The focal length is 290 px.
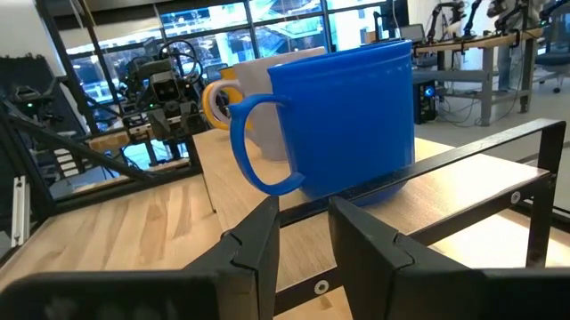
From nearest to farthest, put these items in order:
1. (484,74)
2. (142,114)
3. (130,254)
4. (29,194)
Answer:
1. (130,254)
2. (142,114)
3. (29,194)
4. (484,74)

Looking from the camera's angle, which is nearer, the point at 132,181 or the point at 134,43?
the point at 132,181

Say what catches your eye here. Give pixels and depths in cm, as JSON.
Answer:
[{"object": "workbench", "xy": [482, 49], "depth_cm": 297.9}]

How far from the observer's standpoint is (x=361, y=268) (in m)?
0.074

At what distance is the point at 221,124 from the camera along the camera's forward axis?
0.401 m

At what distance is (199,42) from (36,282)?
4955 mm

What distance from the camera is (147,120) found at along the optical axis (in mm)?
549

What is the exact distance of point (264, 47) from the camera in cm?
464.0

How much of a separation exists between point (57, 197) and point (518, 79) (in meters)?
3.939

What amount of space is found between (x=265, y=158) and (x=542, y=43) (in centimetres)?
448.2

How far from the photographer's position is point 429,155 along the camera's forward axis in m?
0.234

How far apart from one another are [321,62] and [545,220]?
18.6 cm

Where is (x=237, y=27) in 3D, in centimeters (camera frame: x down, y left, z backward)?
(-204.4, 72.0, -451.1)

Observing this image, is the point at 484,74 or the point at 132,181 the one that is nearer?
the point at 132,181

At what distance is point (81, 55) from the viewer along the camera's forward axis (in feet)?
12.621

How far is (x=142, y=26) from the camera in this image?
13.950 feet

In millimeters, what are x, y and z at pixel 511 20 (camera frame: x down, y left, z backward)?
(-1406, -2315, -2923)

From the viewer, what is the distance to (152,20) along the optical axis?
4271mm
